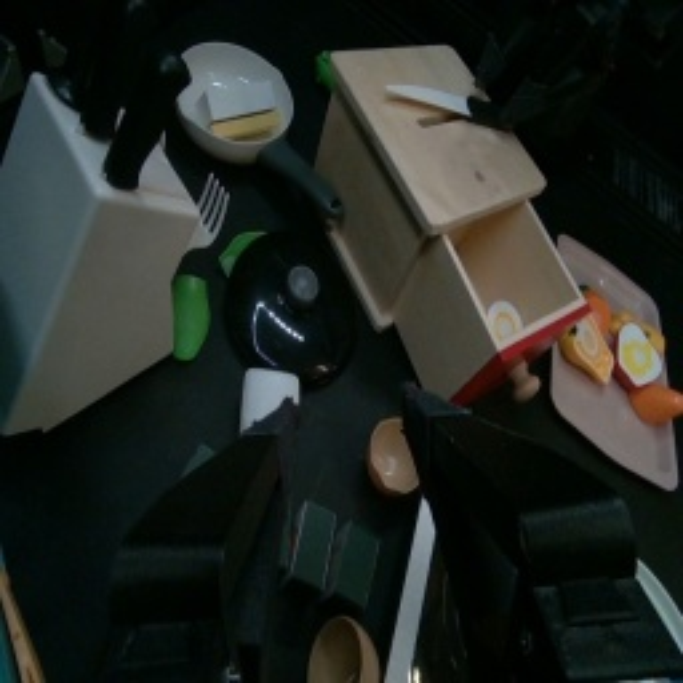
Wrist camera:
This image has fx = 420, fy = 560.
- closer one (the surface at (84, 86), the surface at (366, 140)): surface at (84, 86)
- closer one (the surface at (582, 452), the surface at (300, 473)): surface at (300, 473)
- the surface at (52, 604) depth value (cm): 23.2
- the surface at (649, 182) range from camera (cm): 66.5
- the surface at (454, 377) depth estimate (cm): 32.7
